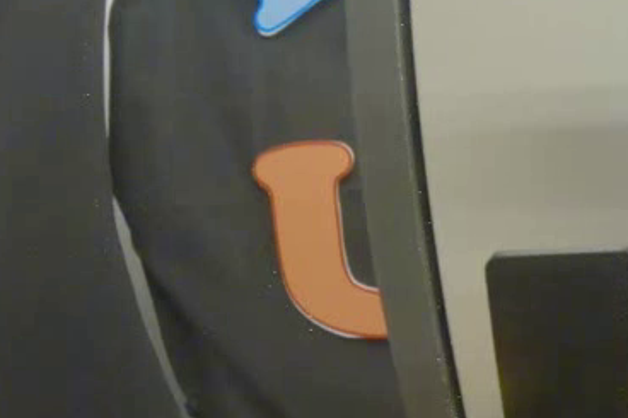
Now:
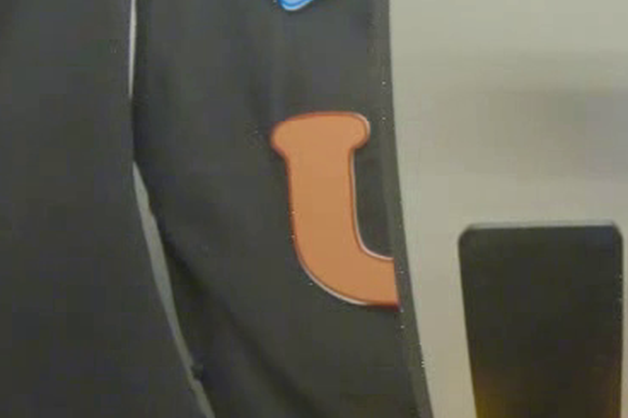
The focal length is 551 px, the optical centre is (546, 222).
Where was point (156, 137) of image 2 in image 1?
[135, 169]
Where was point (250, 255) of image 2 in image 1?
[237, 288]
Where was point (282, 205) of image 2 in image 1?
[267, 237]
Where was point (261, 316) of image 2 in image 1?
[252, 350]
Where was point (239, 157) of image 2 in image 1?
[221, 189]
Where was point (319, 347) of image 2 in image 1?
[313, 380]
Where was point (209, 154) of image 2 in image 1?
[190, 186]
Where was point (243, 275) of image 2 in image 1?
[231, 309]
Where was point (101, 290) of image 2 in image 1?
[88, 329]
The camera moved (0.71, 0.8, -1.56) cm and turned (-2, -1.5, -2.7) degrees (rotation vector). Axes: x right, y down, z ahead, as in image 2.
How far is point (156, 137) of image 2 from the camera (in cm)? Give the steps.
Match in image 1: (135, 169)
Lens distortion: too large to triangulate
Depth by eye ≈ 66.4 cm
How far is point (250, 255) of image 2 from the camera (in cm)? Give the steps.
Match in image 1: (237, 288)
Lens distortion: too large to triangulate
Depth by eye ≈ 69.2 cm
